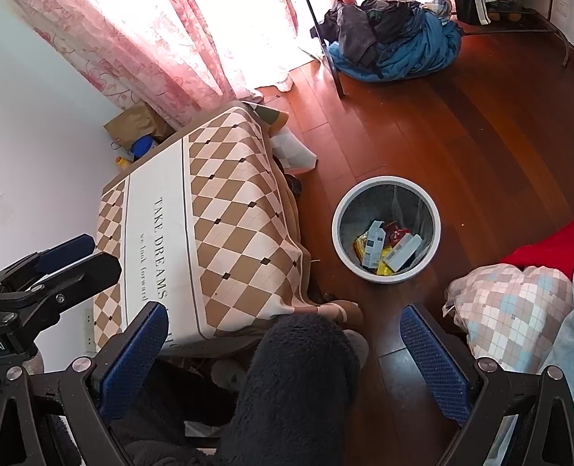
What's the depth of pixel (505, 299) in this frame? Roughly 29.8 cm.
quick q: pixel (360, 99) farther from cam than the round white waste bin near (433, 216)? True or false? True.
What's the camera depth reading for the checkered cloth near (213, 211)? Roughly 57.8 cm.
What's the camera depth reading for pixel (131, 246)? Roughly 65.2 cm.
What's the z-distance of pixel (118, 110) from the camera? Roughly 125.6 cm.
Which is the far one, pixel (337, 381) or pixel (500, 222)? Pixel (500, 222).
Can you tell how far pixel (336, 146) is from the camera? Roughly 105.8 cm.
